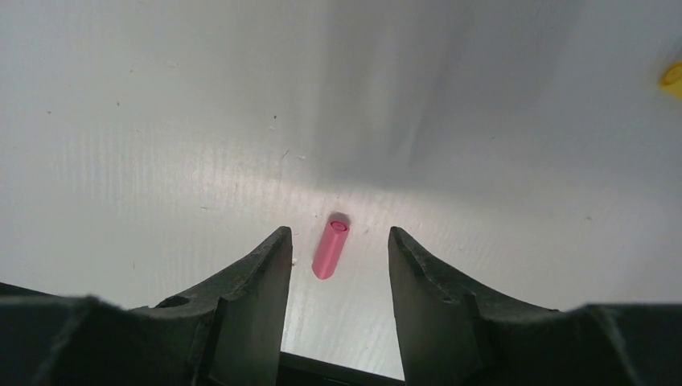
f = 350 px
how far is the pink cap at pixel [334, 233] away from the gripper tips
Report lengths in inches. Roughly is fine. ~1in
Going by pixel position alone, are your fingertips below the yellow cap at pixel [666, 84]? yes
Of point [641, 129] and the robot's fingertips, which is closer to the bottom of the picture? the robot's fingertips
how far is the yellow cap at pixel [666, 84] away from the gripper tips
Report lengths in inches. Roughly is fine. ~6in
